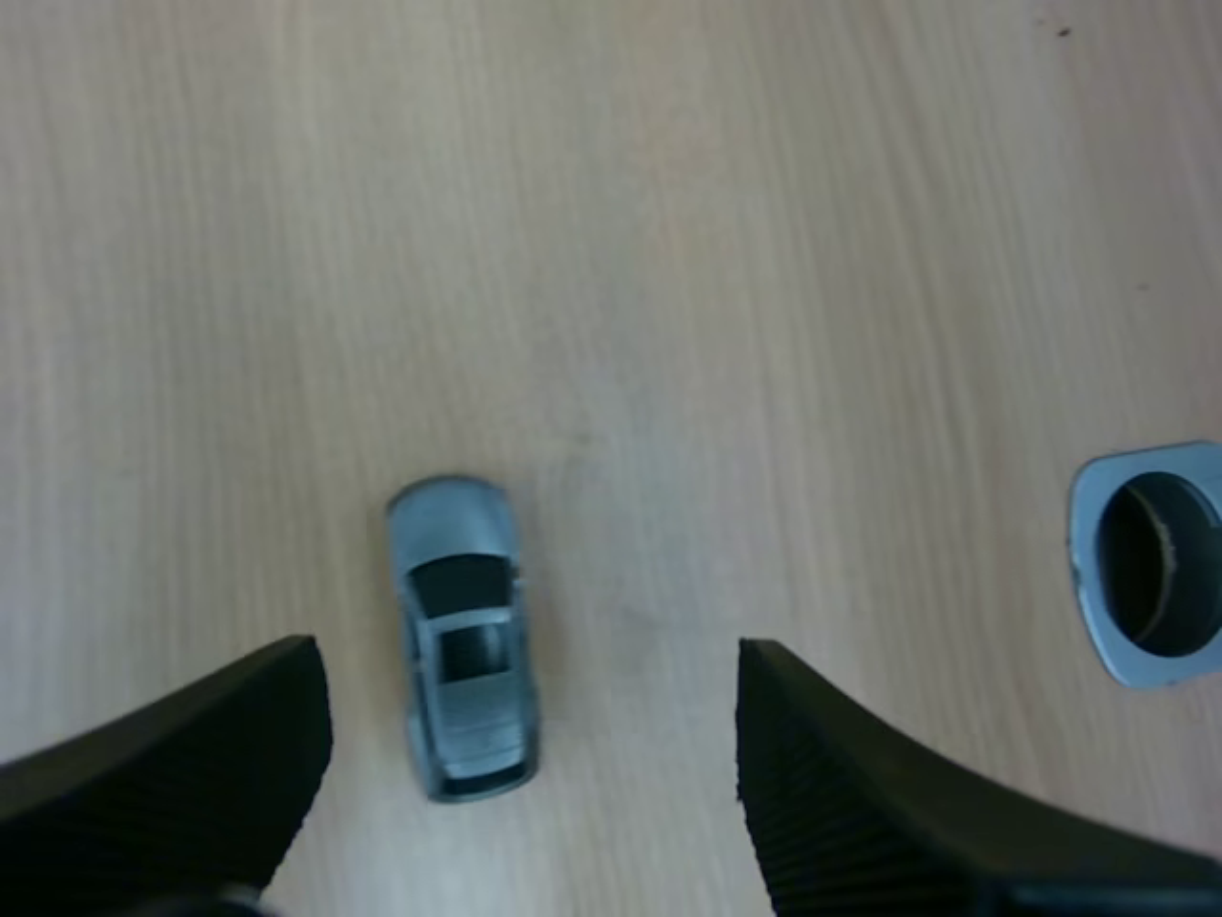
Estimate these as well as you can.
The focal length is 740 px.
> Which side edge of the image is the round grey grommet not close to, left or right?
left
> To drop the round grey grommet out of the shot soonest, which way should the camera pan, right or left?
left
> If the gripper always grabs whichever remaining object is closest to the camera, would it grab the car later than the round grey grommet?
no
